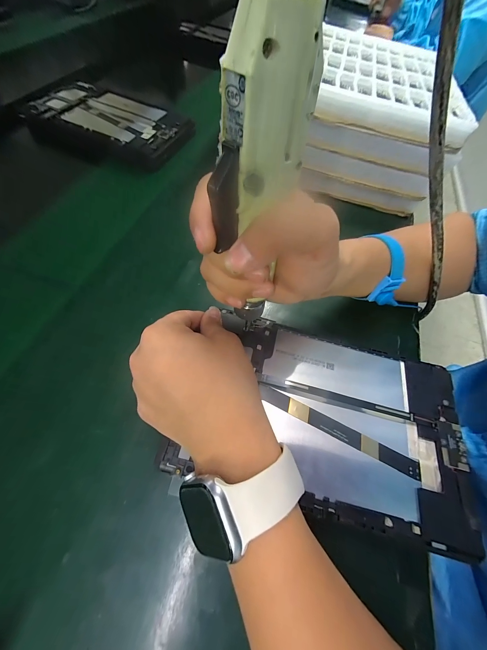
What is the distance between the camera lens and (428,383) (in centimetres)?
24.4

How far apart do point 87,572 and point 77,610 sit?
0.018 meters

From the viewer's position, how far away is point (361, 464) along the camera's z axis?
0.203 m

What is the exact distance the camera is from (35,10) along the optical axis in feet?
1.905

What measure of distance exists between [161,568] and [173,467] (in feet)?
0.221

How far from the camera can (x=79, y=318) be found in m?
0.266

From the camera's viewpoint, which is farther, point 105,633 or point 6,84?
point 6,84

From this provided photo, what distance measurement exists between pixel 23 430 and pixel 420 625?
0.329 m

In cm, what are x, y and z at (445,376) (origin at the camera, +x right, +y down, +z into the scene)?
(19.7, 5.1, 24.6)

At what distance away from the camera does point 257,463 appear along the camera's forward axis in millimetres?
134

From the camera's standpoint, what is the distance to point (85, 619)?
0.163 m

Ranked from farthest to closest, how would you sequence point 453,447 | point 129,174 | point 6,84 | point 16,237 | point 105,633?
point 6,84
point 129,174
point 16,237
point 453,447
point 105,633

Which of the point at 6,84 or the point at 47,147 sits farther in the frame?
the point at 6,84

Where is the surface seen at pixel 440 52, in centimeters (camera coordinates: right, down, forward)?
(10.2, -14.1, 13.1)

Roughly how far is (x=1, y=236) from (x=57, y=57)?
37.28 inches

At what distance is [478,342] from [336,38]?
1.289 meters

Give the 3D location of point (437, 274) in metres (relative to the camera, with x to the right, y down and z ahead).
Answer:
(0.192, -0.050, 0.249)

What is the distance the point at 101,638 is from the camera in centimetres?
15.9

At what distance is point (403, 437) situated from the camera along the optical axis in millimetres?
217

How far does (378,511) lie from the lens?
7.38 inches

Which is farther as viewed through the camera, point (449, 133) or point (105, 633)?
point (449, 133)

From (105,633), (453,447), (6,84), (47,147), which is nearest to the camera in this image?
(105,633)

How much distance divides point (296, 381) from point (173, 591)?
171 millimetres
